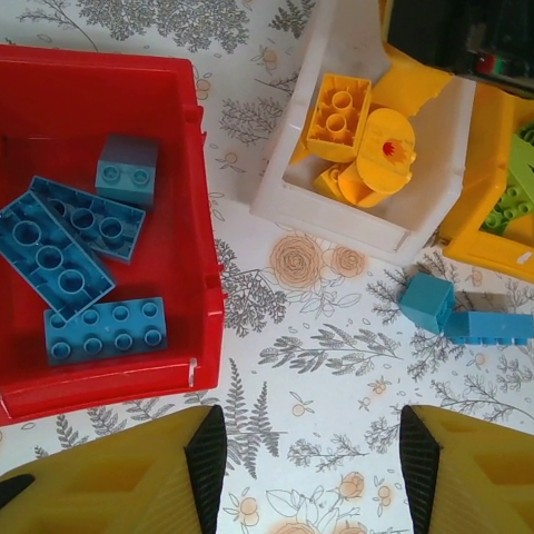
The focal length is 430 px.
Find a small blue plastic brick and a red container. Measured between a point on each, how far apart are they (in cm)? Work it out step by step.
Small blue plastic brick: at (127, 327), depth ~ 25.0 cm
Red container: at (30, 111), depth ~ 23.6 cm
Difference across the image ~ 13.0 cm
Depth difference = 25.0 - 23.6 = 1.4 cm
Distance = sqrt(difference across the image**2 + depth difference**2) = sqrt(13.0**2 + 1.4**2) = 13.1 cm
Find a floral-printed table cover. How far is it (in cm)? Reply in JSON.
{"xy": [325, 361], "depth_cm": 31.0}
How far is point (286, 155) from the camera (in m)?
0.258
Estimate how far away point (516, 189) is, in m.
0.341
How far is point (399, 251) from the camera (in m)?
0.304
